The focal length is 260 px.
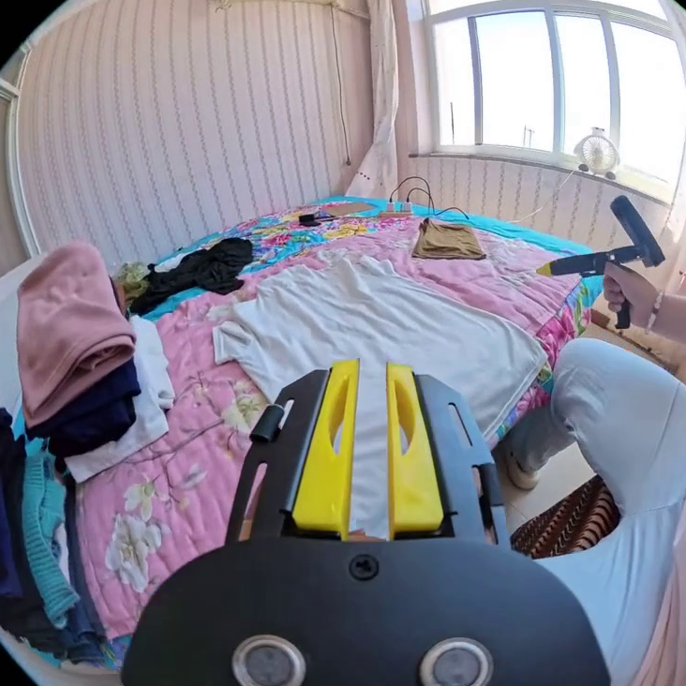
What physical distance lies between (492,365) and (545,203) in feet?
4.912

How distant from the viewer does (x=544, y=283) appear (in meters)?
0.570

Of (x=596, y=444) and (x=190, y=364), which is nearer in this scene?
(x=596, y=444)

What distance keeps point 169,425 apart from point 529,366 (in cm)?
65.3

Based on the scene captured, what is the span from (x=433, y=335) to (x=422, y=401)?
401 mm

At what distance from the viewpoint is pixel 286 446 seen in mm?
79

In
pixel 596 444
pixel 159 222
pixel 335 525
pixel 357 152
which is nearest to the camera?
pixel 335 525

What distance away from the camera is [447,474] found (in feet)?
0.217

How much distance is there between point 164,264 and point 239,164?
913 millimetres

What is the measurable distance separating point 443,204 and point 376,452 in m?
2.069

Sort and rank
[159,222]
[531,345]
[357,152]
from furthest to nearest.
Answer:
[357,152]
[159,222]
[531,345]

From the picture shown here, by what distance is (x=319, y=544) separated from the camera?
0.048 m

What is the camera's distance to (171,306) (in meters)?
0.799

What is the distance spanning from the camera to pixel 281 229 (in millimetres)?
1325

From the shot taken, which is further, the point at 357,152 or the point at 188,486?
the point at 357,152

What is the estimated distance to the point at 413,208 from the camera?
4.279ft

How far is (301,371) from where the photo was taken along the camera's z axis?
17.69 inches

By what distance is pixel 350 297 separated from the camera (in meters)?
0.641

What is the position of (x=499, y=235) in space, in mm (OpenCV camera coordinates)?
(608, -441, 891)

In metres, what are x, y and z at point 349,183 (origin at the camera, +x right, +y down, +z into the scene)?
(0.022, -1.345, 2.015)

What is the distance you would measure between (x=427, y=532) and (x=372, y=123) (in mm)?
2569

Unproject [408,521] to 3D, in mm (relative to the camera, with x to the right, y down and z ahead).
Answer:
(16, 45, 56)

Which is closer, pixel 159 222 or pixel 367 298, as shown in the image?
pixel 367 298
